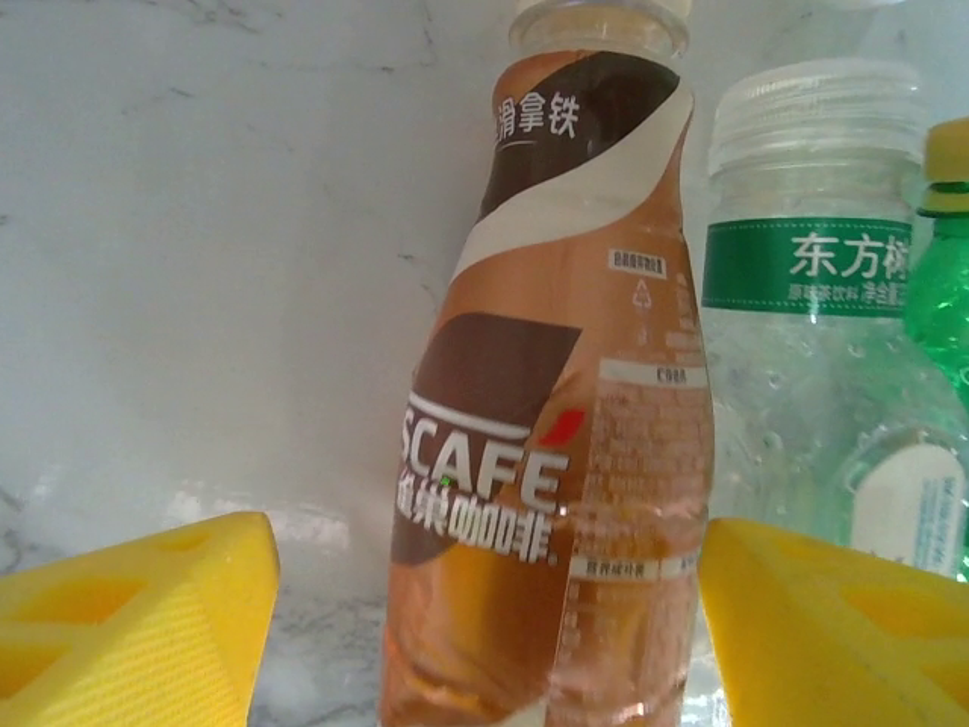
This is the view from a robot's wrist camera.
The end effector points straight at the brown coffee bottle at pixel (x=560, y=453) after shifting 1.1 centimetres to the right and 1.6 centimetres up.
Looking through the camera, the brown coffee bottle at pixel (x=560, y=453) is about 9.0 centimetres away.
